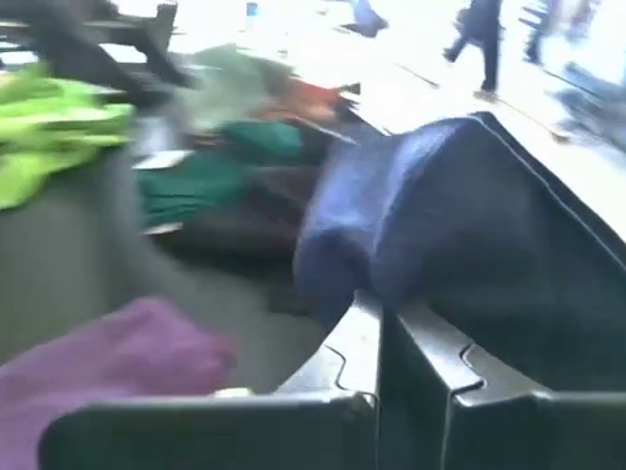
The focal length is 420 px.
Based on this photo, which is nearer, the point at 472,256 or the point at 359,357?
the point at 359,357

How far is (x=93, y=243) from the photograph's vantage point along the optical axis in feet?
1.362

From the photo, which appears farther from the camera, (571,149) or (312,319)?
(571,149)

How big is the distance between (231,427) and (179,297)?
1.165 ft

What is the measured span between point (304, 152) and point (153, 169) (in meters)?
0.165

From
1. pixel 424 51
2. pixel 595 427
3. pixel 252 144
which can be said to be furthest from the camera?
pixel 424 51

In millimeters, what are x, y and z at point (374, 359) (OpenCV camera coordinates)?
(10, 20, 68)

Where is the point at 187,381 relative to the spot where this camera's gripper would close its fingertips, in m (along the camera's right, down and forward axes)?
(-0.103, 0.078, 0.182)

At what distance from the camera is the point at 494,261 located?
11.0 centimetres

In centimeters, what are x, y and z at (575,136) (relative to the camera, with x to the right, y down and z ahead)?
(172.5, -64.8, 263.5)

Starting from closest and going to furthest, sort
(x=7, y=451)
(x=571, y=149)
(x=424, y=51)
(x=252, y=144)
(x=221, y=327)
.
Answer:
(x=7, y=451)
(x=221, y=327)
(x=252, y=144)
(x=571, y=149)
(x=424, y=51)

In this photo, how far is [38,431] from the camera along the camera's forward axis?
0.918 ft

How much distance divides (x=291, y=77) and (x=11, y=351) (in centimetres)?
43.0

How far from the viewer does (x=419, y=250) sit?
0.104 m

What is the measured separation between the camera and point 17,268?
0.386 m

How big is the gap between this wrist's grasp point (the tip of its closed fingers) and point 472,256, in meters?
0.026

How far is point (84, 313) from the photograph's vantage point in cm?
35.3

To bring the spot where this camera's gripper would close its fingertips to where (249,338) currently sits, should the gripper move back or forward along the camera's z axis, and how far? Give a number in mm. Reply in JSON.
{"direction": "forward", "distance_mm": 237}

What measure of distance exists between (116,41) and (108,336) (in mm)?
244

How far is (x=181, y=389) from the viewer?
0.939ft

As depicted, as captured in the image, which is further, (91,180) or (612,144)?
(612,144)

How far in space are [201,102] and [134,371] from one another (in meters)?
0.379

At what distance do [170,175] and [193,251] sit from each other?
0.359ft

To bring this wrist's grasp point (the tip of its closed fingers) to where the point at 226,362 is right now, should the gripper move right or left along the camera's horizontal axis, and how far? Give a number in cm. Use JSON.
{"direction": "left", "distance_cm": 8.5}

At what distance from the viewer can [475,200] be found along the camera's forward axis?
107 mm

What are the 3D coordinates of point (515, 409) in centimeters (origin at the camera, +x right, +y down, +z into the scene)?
(2.0, 1.7, 4.0)

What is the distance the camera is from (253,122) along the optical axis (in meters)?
0.495
